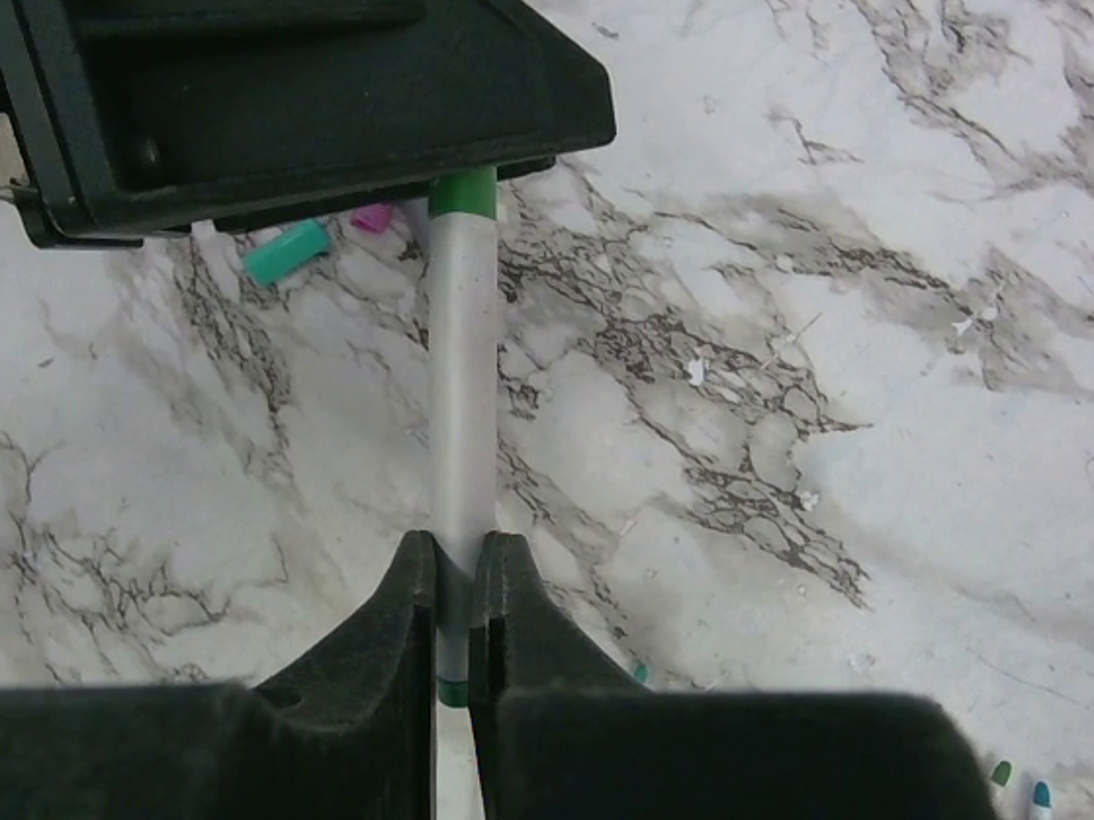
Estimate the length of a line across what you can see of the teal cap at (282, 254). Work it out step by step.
Physical size ~ 3.0 cm
Edges: (251, 274), (323, 229)
Size in the image = sqrt((323 - 251)**2 + (274 - 229)**2) = 85 px
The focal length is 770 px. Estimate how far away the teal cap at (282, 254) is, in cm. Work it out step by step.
Depth = focal length * physical size / size in the image = 770 * 3.0 / 85 = 27.2 cm
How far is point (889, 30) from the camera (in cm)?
26.0
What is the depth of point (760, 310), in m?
0.257
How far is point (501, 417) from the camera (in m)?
0.265
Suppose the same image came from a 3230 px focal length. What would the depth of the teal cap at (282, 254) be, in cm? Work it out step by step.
Depth = focal length * physical size / size in the image = 3230 * 3.0 / 85 = 114.0 cm
